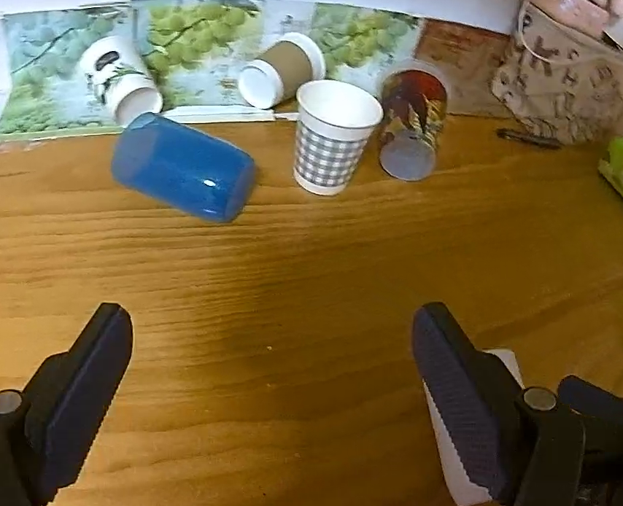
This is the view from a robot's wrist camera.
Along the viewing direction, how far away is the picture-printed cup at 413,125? I'd estimate 15.7 inches.
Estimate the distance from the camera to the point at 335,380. Around 11.2 inches.
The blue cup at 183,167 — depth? Its depth is about 12.4 inches.
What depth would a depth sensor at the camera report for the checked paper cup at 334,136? 13.4 inches or so.
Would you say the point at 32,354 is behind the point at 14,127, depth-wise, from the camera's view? no
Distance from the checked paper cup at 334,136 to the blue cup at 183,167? About 4.7 inches.
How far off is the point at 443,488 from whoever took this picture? About 9.7 inches from the camera.
